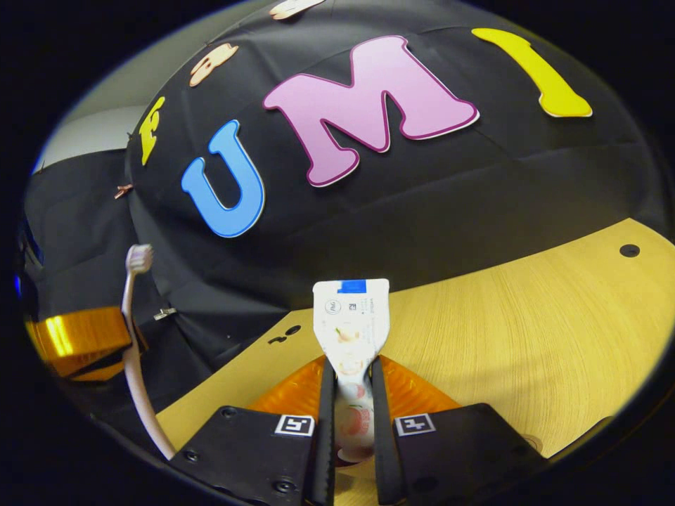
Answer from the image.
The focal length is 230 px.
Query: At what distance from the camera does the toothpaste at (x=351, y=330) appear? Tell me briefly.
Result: The toothpaste at (x=351, y=330) is at a depth of 12.6 cm.
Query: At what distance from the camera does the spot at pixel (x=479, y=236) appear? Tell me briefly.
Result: The spot at pixel (x=479, y=236) is at a depth of 38.1 cm.
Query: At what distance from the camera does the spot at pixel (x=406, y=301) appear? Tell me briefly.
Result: The spot at pixel (x=406, y=301) is at a depth of 45.0 cm.
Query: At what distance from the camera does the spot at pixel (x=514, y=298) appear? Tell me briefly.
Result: The spot at pixel (x=514, y=298) is at a depth of 27.1 cm.
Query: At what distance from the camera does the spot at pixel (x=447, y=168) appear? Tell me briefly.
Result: The spot at pixel (x=447, y=168) is at a depth of 34.5 cm.
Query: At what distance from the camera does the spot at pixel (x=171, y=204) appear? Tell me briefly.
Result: The spot at pixel (x=171, y=204) is at a depth of 63.2 cm.
